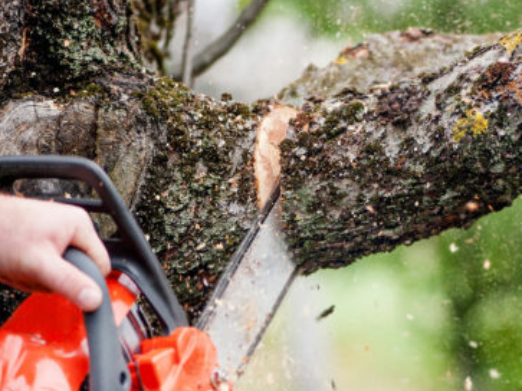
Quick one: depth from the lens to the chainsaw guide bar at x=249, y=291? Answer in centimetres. I'd estimate 78.5cm.
